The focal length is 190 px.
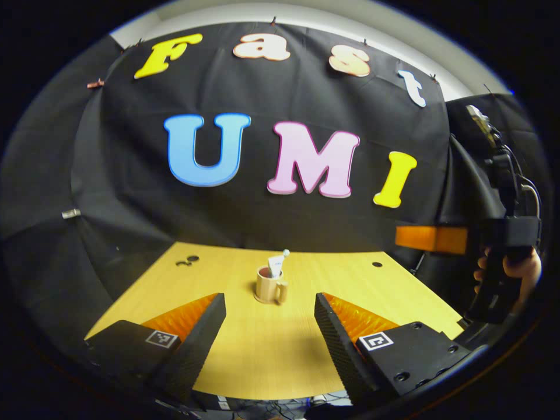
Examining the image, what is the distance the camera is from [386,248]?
0.839 meters

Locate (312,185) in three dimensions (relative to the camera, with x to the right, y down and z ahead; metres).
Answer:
(0.126, -0.108, 0.702)

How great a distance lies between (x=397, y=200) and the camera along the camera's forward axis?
2.488ft

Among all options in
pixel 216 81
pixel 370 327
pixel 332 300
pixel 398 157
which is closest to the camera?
pixel 370 327

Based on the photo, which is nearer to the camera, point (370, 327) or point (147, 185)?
point (370, 327)

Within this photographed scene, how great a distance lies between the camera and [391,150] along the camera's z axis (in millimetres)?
681

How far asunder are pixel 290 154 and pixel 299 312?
59.0cm

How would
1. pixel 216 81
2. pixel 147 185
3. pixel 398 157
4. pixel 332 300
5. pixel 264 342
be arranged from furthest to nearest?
pixel 398 157 → pixel 147 185 → pixel 216 81 → pixel 264 342 → pixel 332 300

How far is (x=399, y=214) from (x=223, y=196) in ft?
2.651

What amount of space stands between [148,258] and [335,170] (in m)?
0.906

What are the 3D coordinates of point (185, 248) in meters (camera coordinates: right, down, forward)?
(-0.408, 0.185, 0.717)

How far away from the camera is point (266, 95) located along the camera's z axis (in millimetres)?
571

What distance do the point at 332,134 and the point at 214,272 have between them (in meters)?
0.721

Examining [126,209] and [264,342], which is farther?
[126,209]

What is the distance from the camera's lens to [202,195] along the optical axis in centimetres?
66.3

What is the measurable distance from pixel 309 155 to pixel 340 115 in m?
0.234

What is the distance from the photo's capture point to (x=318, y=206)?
0.740m

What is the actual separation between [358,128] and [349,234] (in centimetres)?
52.6

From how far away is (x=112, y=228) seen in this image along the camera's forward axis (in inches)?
21.21

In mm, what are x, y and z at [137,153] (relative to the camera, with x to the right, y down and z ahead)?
(-558, -261, 547)

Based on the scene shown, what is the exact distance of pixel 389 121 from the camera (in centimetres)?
63.4

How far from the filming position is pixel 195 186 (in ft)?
2.111
